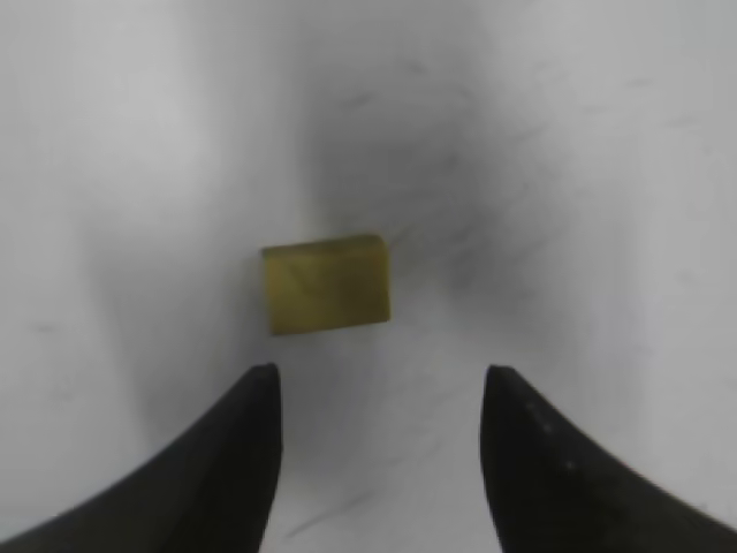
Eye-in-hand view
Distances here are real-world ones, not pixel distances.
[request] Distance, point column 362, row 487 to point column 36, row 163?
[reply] The distance is about 130 mm.
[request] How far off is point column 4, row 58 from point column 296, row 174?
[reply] Estimated: 69 mm.
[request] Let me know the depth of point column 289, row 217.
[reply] Its depth is about 149 mm.
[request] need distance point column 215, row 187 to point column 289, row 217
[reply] Around 20 mm.
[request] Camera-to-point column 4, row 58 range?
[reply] It's about 127 mm away.
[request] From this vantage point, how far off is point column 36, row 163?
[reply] Looks like 135 mm.
